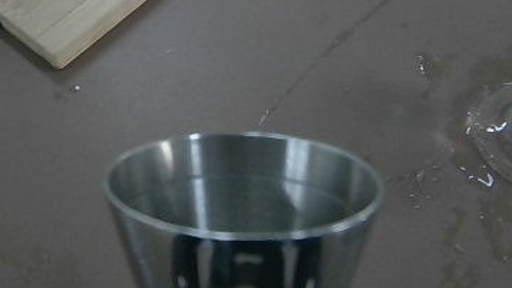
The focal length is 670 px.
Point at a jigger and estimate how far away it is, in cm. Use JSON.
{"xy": [268, 221], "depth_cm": 18.3}
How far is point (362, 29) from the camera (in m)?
0.423
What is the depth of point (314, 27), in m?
0.427
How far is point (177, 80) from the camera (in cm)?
41.4
